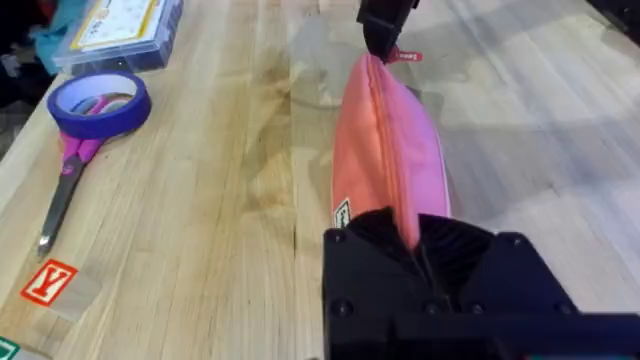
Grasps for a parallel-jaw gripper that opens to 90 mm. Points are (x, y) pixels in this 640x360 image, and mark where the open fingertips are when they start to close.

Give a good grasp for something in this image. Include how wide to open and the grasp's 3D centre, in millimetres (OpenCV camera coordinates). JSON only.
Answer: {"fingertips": [[39, 326], [96, 265]], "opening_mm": 53, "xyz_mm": [-187, 83, 275]}

